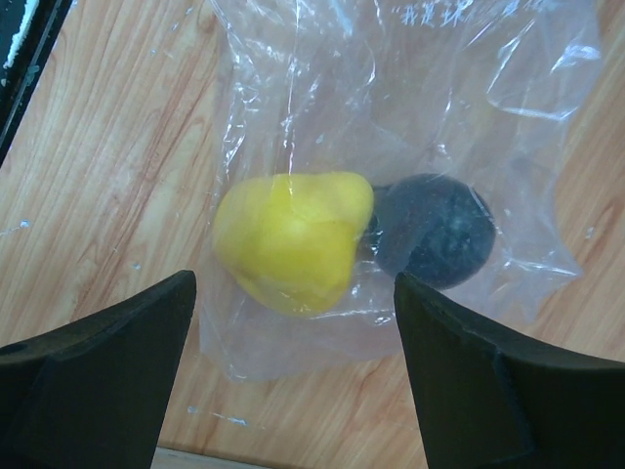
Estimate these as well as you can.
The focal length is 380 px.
pixel (351, 448) observed depth (centimetres): 28.0
pixel (233, 17) observed depth (centimetres): 19.5
pixel (565, 64) observed depth (centimetres): 24.3
pixel (396, 164) observed depth (centimetres): 23.3
